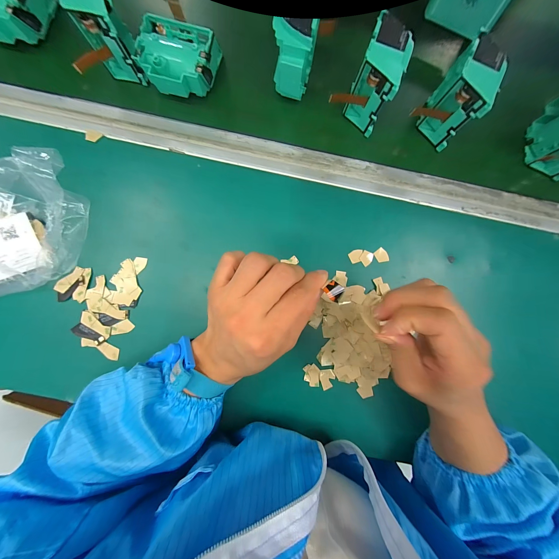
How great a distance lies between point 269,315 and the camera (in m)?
0.161

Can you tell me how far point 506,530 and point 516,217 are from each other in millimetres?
315

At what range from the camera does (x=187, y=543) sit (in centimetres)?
13.6

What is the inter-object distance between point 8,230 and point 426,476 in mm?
509

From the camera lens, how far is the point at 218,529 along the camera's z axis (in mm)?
149

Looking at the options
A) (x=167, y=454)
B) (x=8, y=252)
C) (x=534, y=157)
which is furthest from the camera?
(x=534, y=157)

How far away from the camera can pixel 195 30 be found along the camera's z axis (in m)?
0.255

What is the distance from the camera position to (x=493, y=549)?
211mm

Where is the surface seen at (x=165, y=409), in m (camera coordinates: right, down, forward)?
(-0.094, 0.107, 0.196)

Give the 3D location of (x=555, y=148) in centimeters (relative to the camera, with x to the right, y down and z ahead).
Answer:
(31.2, -14.8, 26.8)

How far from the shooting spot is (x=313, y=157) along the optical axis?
28.4cm

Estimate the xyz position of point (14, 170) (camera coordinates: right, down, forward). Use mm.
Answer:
(-260, -107, 233)

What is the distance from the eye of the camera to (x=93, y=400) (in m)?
0.197

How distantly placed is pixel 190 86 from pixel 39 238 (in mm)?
238

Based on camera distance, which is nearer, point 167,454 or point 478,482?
point 167,454

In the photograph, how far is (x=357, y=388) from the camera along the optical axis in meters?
0.273

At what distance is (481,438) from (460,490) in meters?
0.052

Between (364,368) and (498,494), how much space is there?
142 millimetres

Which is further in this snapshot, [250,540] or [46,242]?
[46,242]

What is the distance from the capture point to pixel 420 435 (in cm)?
27.1

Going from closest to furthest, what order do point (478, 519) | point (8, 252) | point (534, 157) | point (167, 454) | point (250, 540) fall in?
1. point (250, 540)
2. point (167, 454)
3. point (478, 519)
4. point (8, 252)
5. point (534, 157)

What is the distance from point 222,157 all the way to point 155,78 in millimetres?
104

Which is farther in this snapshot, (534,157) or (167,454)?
(534,157)
